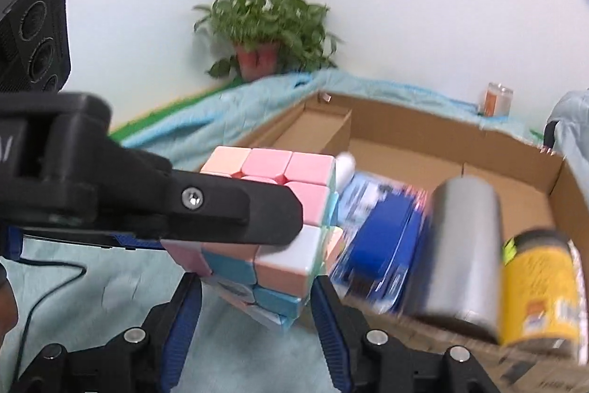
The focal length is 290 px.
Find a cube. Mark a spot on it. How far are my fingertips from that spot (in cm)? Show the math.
Where the fingertips would meet: pixel (257, 282), depth ≈ 12.9 cm
Cube: pixel (264, 163), depth ≈ 12.6 cm
Forward = object depth - fingertip depth = 12.6 - 12.9 = -0.3 cm
Right of the fingertips ≈ 0.3 cm
Down from the fingertips ≈ -5.3 cm
Total distance = √(forward² + right² + down²) = √((-0.3)² + 0.3² + (-5.3)²) = 5.3 cm
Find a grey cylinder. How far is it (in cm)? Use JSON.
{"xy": [453, 292], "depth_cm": 13.2}
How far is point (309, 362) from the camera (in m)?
0.191
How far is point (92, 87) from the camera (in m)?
0.626
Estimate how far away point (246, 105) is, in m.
0.577
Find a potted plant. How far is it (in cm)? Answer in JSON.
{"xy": [274, 30], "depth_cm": 68.4}
